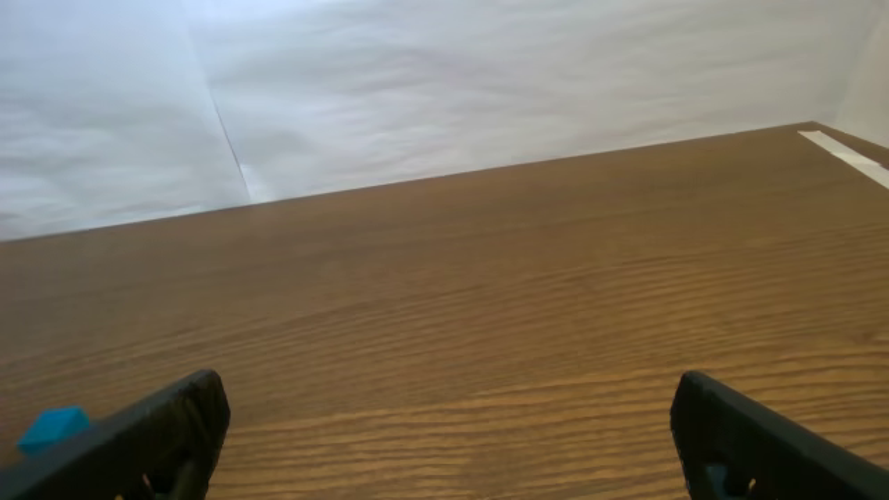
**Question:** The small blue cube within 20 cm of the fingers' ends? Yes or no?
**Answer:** No.

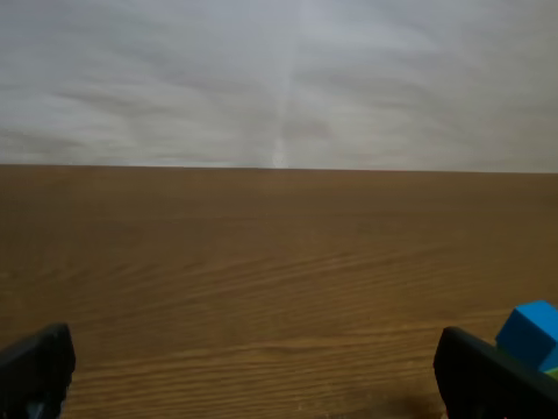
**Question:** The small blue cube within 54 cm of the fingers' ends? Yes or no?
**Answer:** Yes.

